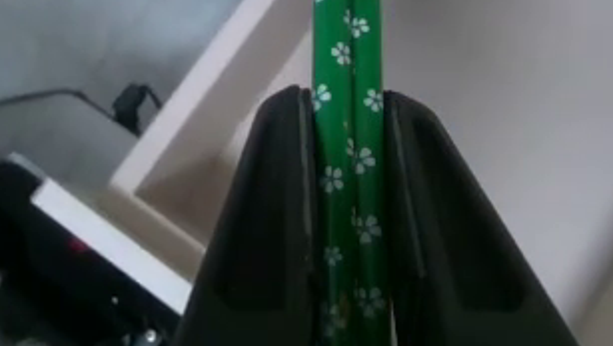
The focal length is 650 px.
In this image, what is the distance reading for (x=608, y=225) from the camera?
0.584 meters

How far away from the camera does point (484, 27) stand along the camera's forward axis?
603 millimetres

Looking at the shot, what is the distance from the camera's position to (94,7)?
1.017 metres

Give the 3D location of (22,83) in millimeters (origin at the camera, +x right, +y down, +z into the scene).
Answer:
(-447, -142, 1013)

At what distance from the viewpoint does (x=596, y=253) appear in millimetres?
580

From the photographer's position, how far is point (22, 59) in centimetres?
101.6

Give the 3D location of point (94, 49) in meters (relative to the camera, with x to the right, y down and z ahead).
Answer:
(-0.333, -0.195, 1.010)

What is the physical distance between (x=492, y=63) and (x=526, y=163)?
0.316ft

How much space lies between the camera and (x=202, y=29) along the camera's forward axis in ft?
3.302

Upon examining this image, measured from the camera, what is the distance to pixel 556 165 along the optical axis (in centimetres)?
58.9

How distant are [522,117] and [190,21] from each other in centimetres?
59.0

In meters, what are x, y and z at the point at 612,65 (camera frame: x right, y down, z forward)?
(0.281, -0.100, 0.599)

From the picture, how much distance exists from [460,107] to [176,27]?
1.849 feet

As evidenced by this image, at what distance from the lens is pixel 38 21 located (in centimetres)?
101.9

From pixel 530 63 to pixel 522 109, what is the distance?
4.4 centimetres

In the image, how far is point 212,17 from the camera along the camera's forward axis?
1.009 meters
